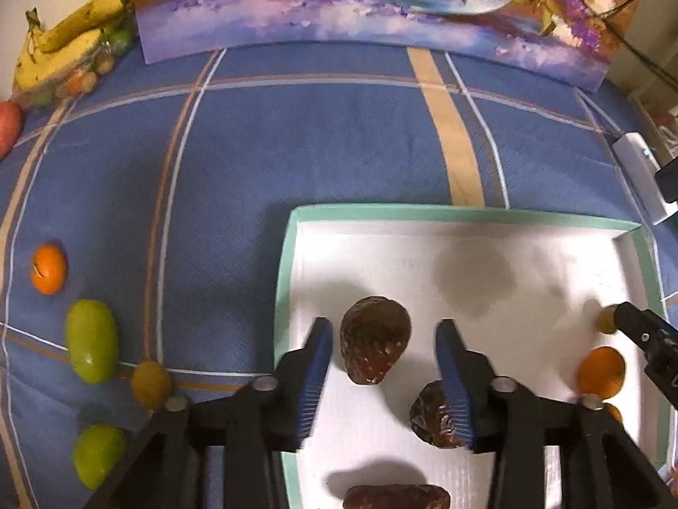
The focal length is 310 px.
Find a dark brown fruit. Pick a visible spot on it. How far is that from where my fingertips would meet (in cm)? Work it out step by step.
Where the fingertips would meet: at (379, 323), depth ≈ 13.1 cm
Dark brown fruit: at (376, 326), depth ≈ 13.1 cm
Ahead = object depth - fingertip depth = 13.1 - 13.1 = 0.0 cm
Right of the fingertips ≈ -0.1 cm
Down from the fingertips ≈ 0.2 cm
Distance = √(ahead² + right² + down²) = √(0.0² + (-0.1)² + 0.2²) = 0.2 cm
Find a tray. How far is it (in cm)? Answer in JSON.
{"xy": [524, 281], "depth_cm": 19.3}
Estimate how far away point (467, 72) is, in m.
0.274
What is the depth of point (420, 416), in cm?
12.9
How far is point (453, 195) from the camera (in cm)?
20.4
